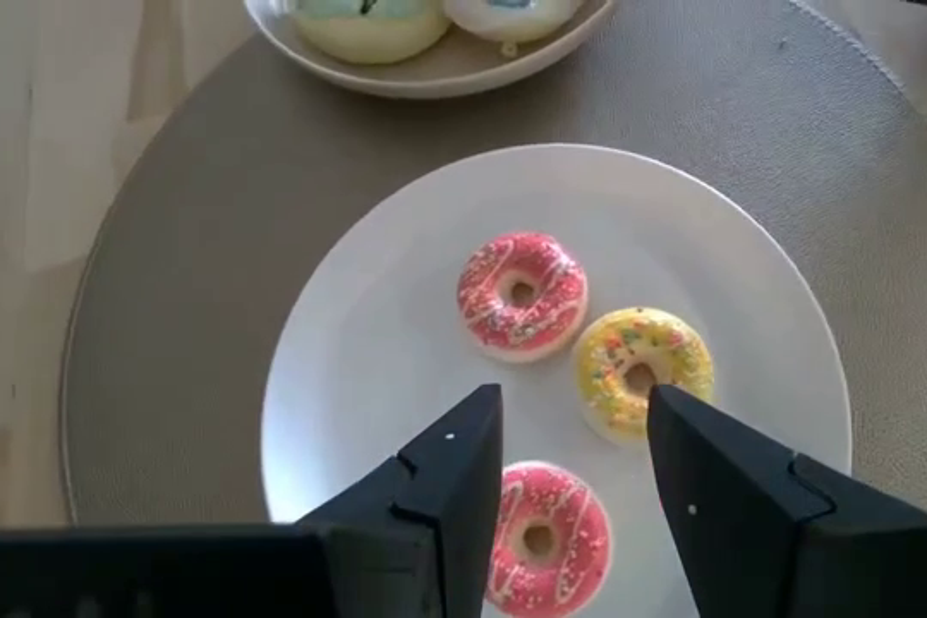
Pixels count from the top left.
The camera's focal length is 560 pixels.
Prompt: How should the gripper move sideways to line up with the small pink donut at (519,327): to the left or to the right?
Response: Left

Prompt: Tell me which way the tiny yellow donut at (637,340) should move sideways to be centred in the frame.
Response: Left

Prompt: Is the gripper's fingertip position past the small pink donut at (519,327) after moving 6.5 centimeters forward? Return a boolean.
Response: False

